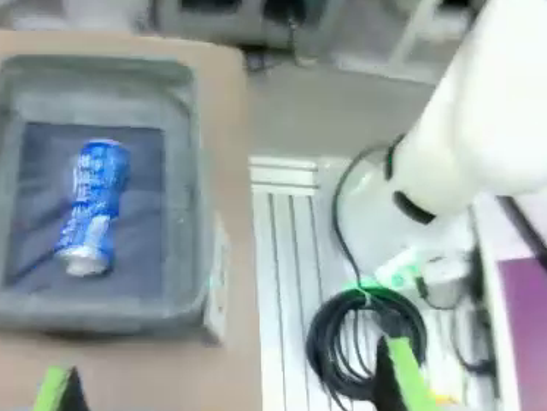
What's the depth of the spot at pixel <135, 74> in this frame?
About 56.1 cm.
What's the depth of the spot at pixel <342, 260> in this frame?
About 73.5 cm.
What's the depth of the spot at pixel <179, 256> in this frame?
About 52.5 cm.
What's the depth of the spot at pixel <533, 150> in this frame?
About 41.6 cm.
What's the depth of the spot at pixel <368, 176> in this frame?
About 72.7 cm.
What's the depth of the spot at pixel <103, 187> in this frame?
About 49.7 cm.
